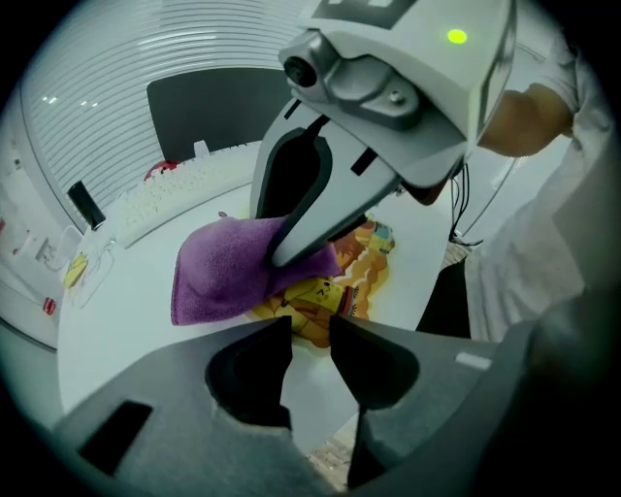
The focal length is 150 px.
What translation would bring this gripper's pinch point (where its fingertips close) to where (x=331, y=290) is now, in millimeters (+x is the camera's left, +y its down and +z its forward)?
(-11, -13, 20)

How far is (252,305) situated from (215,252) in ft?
0.17

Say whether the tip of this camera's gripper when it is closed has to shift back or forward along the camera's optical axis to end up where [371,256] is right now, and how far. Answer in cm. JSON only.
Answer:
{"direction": "forward", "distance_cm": 4.9}

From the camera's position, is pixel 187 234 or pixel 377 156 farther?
pixel 187 234

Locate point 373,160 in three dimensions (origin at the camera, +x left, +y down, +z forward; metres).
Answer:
(-0.036, -0.050, 0.073)

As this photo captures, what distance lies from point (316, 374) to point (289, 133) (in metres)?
0.18

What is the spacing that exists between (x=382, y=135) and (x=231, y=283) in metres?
0.14

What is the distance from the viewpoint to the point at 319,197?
9.3 centimetres

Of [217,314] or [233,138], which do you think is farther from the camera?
[233,138]

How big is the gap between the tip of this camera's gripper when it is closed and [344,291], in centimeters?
3.4

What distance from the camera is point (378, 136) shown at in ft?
0.21

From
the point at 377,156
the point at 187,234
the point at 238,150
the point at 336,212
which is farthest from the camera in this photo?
the point at 238,150

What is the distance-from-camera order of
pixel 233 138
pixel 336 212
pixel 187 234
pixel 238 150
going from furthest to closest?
1. pixel 233 138
2. pixel 238 150
3. pixel 187 234
4. pixel 336 212

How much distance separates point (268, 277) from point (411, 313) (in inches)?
5.58

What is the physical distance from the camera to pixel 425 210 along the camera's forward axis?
0.24 meters

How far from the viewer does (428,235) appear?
0.646 ft

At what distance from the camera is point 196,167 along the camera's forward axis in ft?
0.69

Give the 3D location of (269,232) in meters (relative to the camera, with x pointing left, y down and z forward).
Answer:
(0.033, -0.012, 0.114)

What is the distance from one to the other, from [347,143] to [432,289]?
176 mm

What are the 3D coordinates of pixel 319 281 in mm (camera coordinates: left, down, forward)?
(-8, 33, 135)

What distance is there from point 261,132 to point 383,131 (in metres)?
0.50

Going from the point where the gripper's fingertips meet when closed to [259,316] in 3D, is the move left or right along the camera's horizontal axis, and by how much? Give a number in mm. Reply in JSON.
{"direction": "left", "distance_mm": 50}

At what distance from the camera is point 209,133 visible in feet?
0.97

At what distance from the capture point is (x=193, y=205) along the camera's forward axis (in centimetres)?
18.7

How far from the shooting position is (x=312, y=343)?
102mm

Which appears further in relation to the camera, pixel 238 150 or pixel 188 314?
pixel 238 150

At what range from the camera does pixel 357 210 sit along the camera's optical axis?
81 millimetres
